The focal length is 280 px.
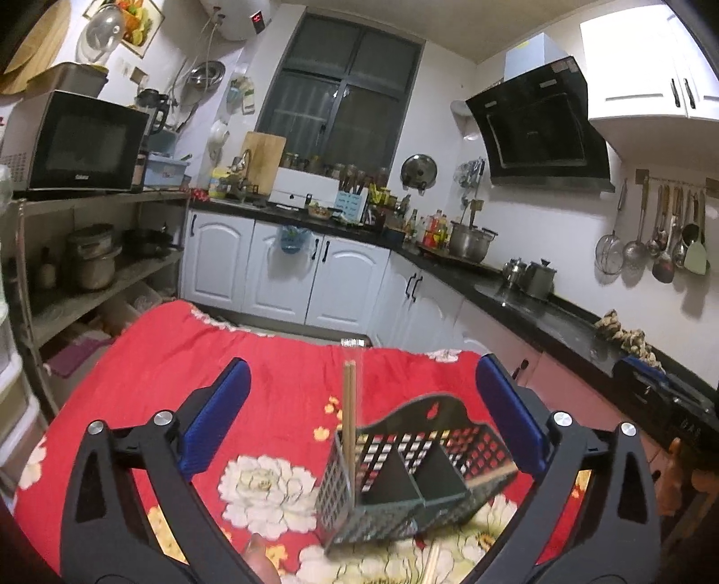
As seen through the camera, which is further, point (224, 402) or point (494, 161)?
point (494, 161)

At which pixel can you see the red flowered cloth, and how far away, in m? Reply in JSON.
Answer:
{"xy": [269, 360], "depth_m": 0.464}

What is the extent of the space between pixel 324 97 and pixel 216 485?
249.5 centimetres

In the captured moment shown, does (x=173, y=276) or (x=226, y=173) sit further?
(x=226, y=173)

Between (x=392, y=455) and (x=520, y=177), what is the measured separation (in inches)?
60.85

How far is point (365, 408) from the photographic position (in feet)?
1.333

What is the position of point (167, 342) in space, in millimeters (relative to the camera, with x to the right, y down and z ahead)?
(-329, 98, 386)

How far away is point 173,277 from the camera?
1395 millimetres

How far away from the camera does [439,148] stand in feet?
6.710

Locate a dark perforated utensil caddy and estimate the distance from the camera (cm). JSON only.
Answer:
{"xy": [418, 467], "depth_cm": 24.9}

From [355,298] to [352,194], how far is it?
0.840 m

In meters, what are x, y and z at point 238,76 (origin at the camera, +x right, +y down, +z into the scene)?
(-0.884, -1.542, 1.455)

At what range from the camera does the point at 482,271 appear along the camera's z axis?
4.225 ft

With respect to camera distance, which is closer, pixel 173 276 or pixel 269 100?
pixel 173 276

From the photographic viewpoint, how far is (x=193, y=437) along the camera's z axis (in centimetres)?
6.1

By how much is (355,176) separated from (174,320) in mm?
1870

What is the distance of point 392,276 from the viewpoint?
5.174 feet

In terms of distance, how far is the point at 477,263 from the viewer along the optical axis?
4.333 ft

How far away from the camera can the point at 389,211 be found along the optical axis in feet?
6.657
